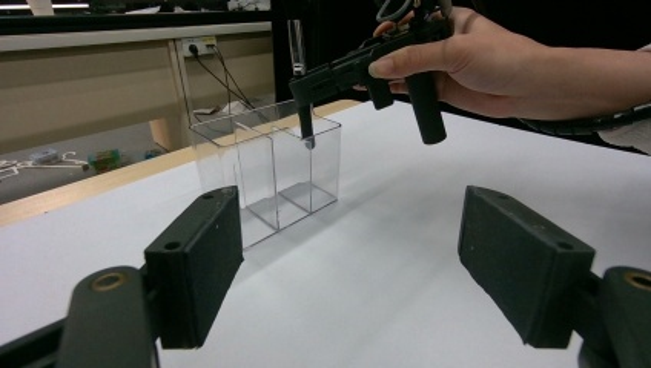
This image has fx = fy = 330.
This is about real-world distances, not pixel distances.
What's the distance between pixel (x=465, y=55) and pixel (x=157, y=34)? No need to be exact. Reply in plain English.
The estimated distance from pixel (x=157, y=34) to pixel (x=465, y=55) is 1440 millimetres.
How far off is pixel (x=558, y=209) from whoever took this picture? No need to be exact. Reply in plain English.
The distance from the camera to pixel (x=558, y=209) comes out to 358 millimetres.
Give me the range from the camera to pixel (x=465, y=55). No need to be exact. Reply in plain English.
Pixel (x=465, y=55) sits 242 millimetres from the camera.
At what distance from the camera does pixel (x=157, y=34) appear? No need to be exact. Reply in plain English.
In camera coordinates, pixel (x=157, y=34) has a depth of 1337 millimetres.
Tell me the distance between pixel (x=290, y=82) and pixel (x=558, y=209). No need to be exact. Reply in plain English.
Straight-line distance, pixel (x=290, y=82) to pixel (x=558, y=209): 313 millimetres.
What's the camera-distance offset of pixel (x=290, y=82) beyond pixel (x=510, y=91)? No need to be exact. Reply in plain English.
The front-to-back separation from pixel (x=510, y=91) back to pixel (x=290, y=82) is 42 millimetres.
